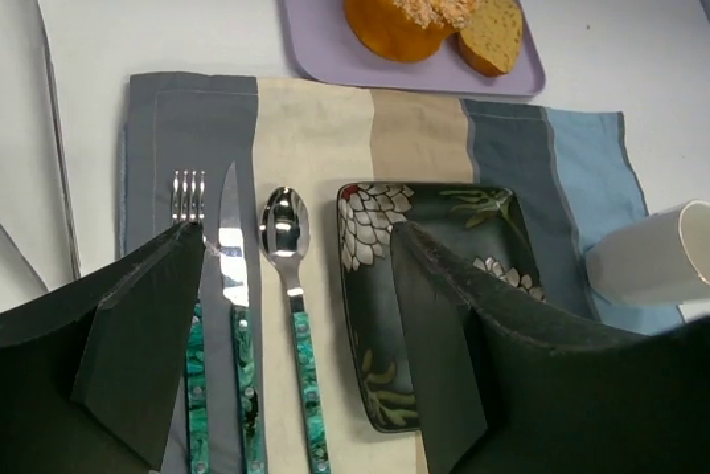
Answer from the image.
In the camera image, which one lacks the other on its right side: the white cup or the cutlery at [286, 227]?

the white cup

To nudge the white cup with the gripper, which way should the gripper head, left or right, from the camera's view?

right

